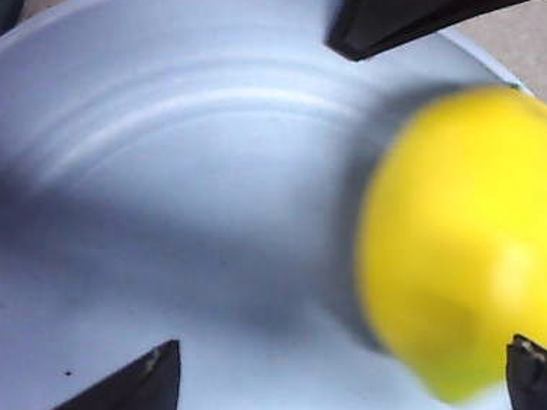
### How should I move — left/right, up/down — so the gripper aims at the lemon at column 475, row 248? Tell me briefly.
35 mm to the right and 1 mm up, then it's aligned.

### Depth reading at the lemon at column 475, row 248? Tell me briefly.
183 mm, roughly.

### Checking alignment with the plate at column 142, row 87: does the arm go left or right? Tell me briefly.
I'm going with left.

